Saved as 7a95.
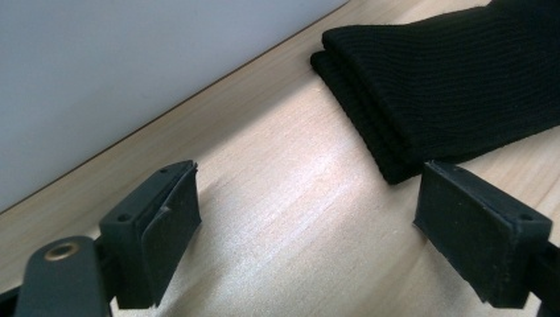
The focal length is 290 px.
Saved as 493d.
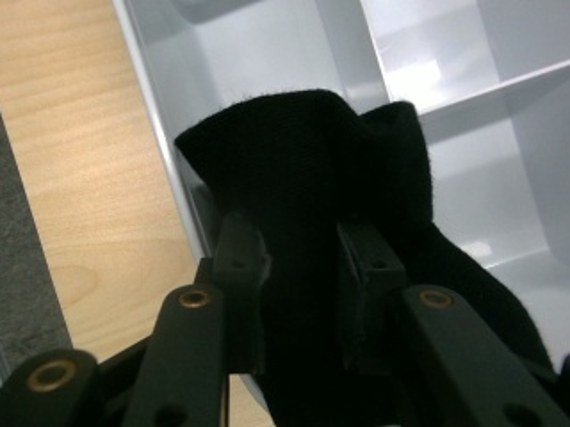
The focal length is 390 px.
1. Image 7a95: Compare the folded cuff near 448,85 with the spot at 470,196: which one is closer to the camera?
spot at 470,196
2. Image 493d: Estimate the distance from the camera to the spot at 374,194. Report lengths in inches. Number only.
3.8
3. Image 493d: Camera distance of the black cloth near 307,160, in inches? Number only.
3.5
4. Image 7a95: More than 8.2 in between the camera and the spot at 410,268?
No
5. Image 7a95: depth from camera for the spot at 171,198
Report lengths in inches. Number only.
2.8
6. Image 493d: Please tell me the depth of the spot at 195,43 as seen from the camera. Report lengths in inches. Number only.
6.5
